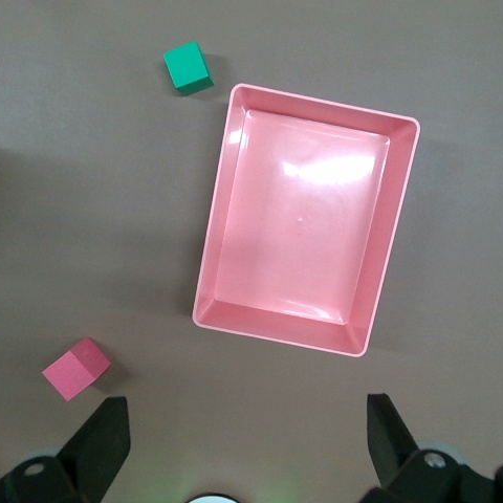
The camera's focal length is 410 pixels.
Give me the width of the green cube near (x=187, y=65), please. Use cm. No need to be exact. ~5 cm
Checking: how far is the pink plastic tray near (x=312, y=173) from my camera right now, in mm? ~610 mm
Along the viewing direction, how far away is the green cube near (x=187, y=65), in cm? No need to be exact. ~54 cm
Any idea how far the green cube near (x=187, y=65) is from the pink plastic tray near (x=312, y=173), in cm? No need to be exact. ~23 cm
